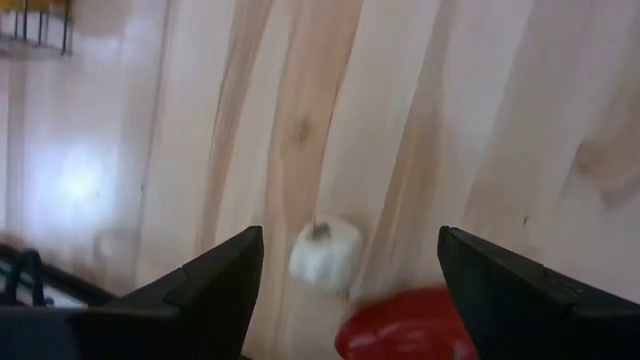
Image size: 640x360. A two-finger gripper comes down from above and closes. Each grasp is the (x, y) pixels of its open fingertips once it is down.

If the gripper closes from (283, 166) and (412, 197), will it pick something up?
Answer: No

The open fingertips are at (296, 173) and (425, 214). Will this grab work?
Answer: No

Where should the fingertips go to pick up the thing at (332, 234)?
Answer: [[290, 231], [379, 254]]

